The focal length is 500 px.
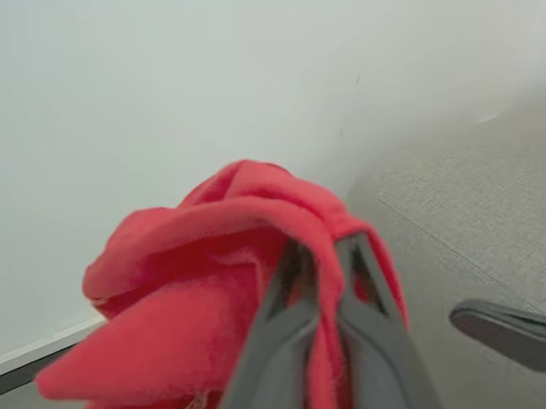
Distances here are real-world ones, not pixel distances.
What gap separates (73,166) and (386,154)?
57.2 centimetres

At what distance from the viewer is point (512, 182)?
0.562m

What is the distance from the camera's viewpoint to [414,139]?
0.992 m

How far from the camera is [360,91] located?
0.861 metres

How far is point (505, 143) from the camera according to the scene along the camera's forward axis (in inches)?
25.09

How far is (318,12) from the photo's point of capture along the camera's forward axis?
740 mm

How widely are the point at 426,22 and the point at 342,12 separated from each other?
0.197 metres

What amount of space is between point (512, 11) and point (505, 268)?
717mm

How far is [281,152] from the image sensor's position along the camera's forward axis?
831 millimetres

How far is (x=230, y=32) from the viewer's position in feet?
2.250

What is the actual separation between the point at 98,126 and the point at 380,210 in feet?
1.237

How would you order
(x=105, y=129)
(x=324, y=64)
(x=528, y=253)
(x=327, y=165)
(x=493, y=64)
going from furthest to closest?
(x=493, y=64) > (x=327, y=165) > (x=324, y=64) > (x=105, y=129) > (x=528, y=253)

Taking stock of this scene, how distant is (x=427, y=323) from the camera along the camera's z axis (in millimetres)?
533

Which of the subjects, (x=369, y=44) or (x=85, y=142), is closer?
(x=85, y=142)

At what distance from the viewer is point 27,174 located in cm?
64.0

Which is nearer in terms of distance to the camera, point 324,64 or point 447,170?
point 447,170

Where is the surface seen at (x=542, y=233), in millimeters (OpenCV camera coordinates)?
(283, 30, 494)

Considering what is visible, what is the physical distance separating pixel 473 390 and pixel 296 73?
516mm

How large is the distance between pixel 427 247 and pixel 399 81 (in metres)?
0.458

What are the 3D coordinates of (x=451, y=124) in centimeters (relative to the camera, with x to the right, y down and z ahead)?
(38.6, -17.5, 103.3)

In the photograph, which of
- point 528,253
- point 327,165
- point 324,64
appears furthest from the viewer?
point 327,165

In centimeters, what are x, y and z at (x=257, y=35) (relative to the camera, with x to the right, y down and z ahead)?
(-2.0, -24.2, 70.8)

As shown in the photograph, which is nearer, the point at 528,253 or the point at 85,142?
the point at 528,253
